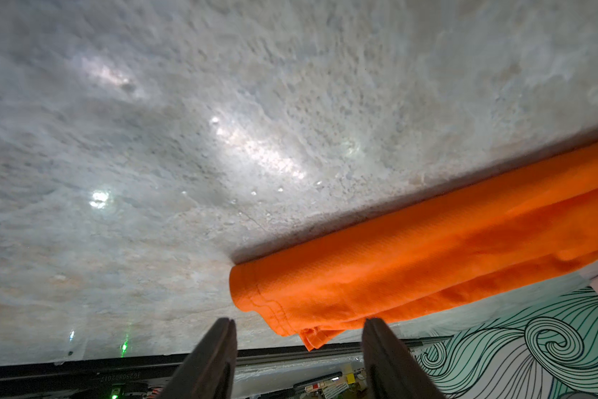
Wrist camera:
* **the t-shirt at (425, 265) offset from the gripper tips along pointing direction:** 0.059 m
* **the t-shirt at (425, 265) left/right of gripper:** Right
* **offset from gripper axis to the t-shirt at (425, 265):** 0.082 m to the right / 0.022 m down
